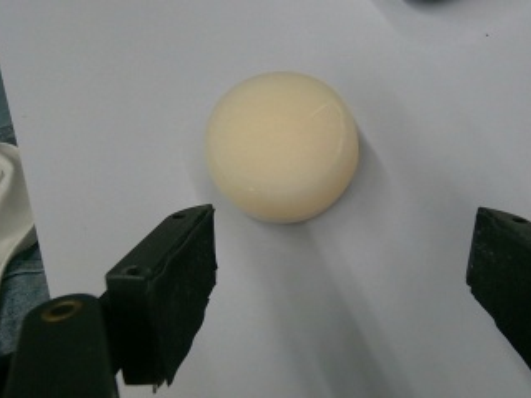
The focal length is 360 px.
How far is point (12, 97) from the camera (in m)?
0.203
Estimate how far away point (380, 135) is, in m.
0.181
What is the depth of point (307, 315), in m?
0.153
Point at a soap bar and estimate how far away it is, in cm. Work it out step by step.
Position in the image: (281, 128)
Edge pixels: (206, 146), (357, 146)
Size in pixels = 357 - 206 = 151 px
Physical size: about 6.3 cm
Depth = focal length * physical size / size in pixels = 360 * 6.3 / 151 = 15.0 cm
